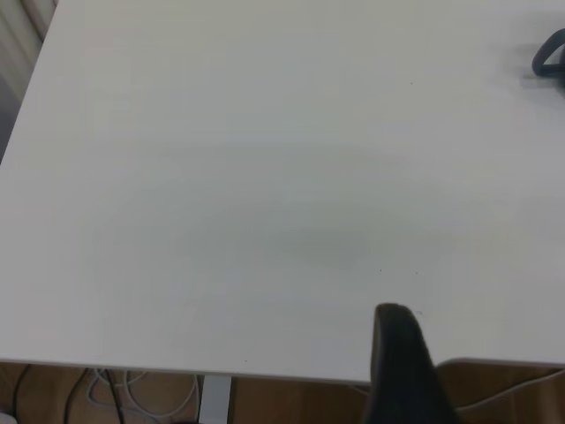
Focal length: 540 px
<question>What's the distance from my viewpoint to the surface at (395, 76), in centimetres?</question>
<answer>approximately 58.8 centimetres</answer>
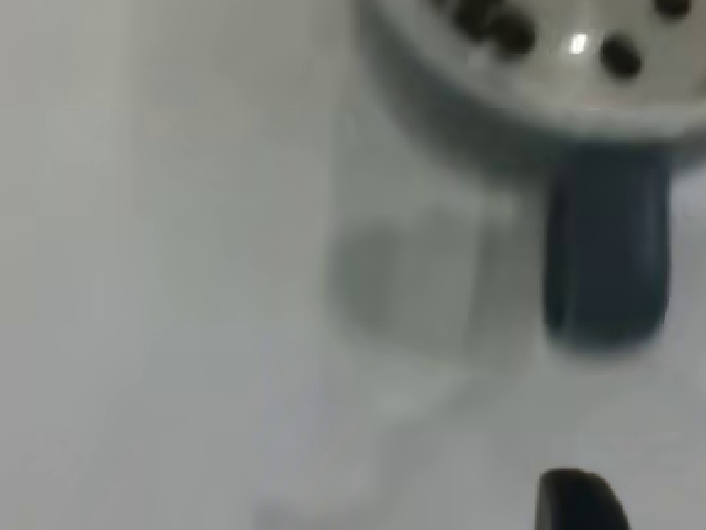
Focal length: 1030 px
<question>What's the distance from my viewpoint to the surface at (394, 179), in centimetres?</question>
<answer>approximately 25.4 centimetres</answer>
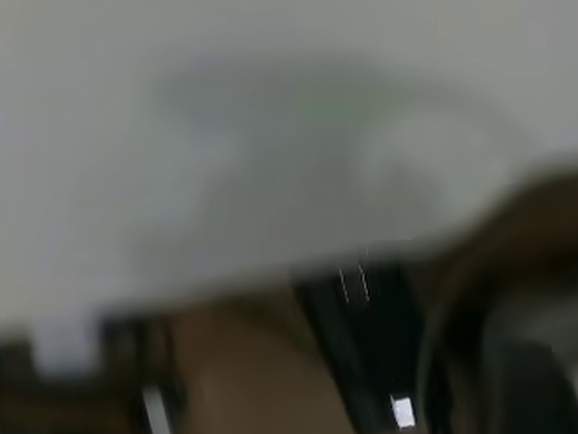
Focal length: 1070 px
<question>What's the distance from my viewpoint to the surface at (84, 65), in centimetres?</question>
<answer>approximately 48.2 centimetres</answer>
